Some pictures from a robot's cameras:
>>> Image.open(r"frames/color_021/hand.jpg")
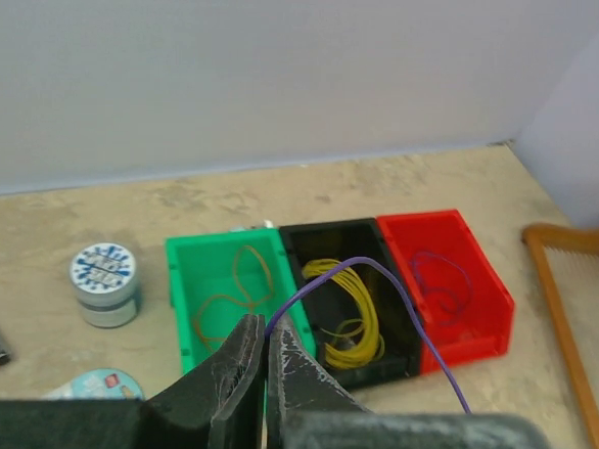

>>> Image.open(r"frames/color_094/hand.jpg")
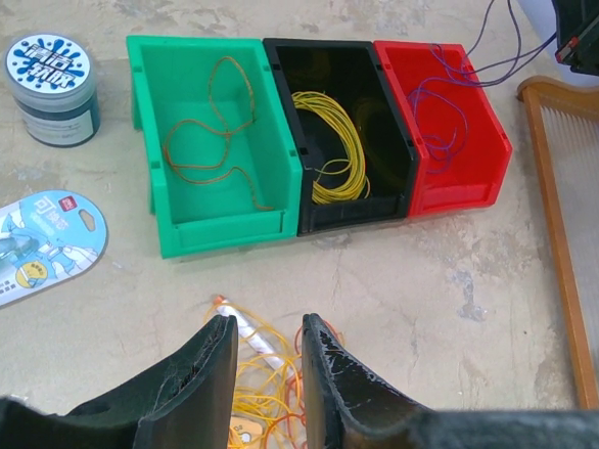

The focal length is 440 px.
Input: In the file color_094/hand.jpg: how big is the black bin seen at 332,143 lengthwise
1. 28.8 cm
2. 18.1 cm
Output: 2.
